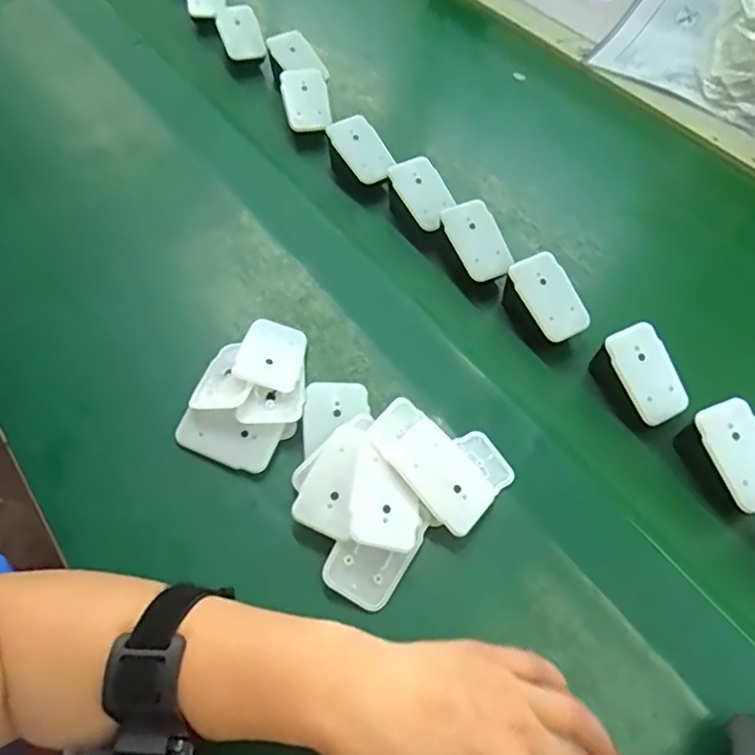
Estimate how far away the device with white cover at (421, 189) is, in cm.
51.6
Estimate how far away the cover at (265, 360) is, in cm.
42.9
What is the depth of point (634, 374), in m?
0.410
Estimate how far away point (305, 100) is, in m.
0.576
